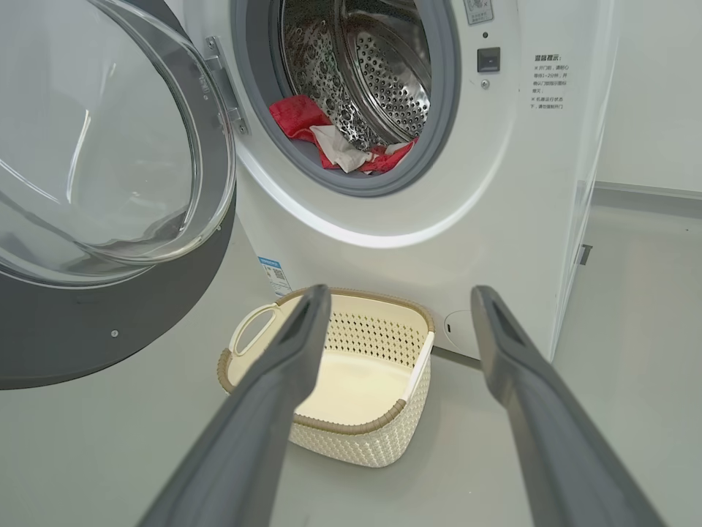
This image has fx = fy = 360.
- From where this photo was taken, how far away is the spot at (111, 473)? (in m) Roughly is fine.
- Approximately 0.53 m
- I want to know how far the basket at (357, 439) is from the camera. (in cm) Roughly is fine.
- Approximately 40 cm
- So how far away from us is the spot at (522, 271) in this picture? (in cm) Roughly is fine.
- Approximately 41 cm
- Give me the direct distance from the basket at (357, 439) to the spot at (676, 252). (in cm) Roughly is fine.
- Approximately 76 cm
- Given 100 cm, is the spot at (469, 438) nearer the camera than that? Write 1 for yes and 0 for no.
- 1
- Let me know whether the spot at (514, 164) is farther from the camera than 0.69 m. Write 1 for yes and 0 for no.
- 0
